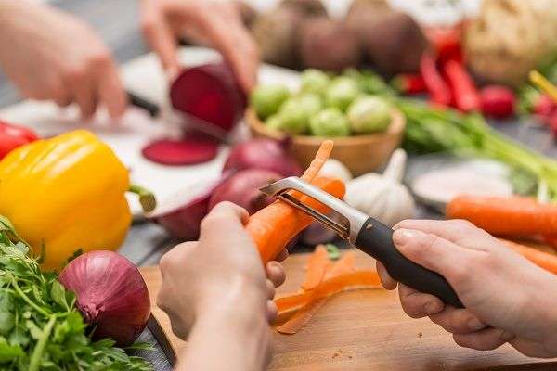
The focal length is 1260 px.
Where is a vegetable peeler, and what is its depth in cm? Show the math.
Pixel: (366, 237)
Edge pixels: (280, 180), (462, 306)
Span in the image = √((462 - 280)² + (306 - 180)²) = 221 px
Physical span ≈ 17.1 cm
Distance = focal length × physical span / span in the image = 1260 × 17.1 / 221 = 97.5 cm
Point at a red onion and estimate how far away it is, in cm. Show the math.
Pixel: (109, 295)
Edge pixels: (81, 255), (137, 336)
Span in the image = √((137 - 81)² + (336 - 255)²) = 98 px
Physical span ≈ 7.8 cm
Distance = focal length × physical span / span in the image = 1260 × 7.8 / 98 = 100.3 cm
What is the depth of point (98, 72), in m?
1.451
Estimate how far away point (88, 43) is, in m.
1.454
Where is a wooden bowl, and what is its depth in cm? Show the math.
Pixel: (343, 147)
Edge pixels: (252, 135), (395, 148)
Span in the image = √((395 - 252)² + (148 - 135)²) = 144 px
Physical span ≈ 15.4 cm
Distance = focal length × physical span / span in the image = 1260 × 15.4 / 144 = 134.8 cm
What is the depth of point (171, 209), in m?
1.215
